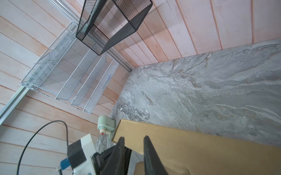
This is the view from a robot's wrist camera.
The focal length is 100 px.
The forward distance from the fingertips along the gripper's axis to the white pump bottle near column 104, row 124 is 29.9 cm.
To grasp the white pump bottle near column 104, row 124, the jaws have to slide left.
